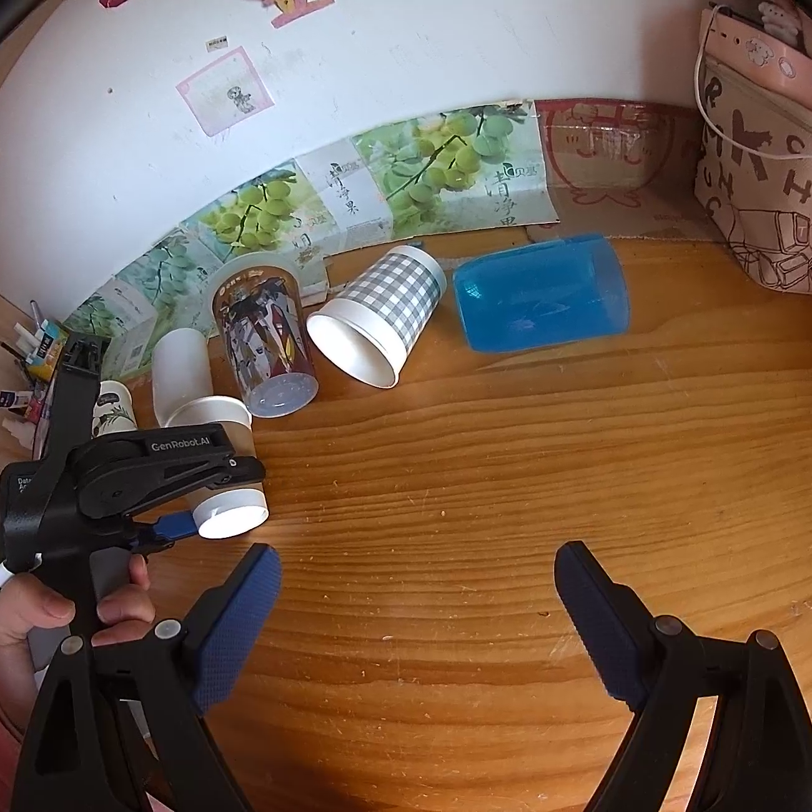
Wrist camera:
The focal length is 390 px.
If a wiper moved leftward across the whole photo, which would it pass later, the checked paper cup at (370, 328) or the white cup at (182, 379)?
The white cup
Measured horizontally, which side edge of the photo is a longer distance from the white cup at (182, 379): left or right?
Right
